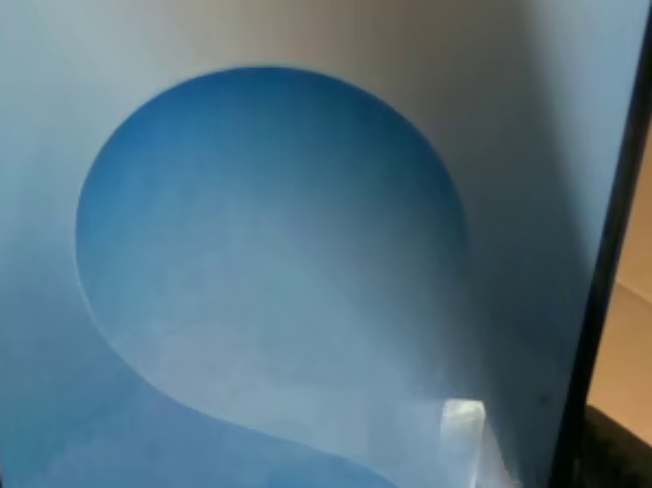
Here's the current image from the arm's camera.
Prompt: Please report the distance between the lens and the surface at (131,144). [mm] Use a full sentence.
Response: The range from the camera to the surface at (131,144) is 71 millimetres.

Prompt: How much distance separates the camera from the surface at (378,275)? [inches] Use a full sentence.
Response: The surface at (378,275) lies at roughly 3.1 inches from the camera.

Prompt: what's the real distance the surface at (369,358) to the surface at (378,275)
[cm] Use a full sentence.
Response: The surface at (369,358) and the surface at (378,275) sit about 1.1 centimetres from each other.

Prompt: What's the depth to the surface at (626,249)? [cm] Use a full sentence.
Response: From the lens, the surface at (626,249) is about 89.8 centimetres away.

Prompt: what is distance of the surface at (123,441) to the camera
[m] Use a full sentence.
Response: In this image, the depth of the surface at (123,441) is roughly 0.087 metres.

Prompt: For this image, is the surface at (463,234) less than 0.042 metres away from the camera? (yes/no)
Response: no

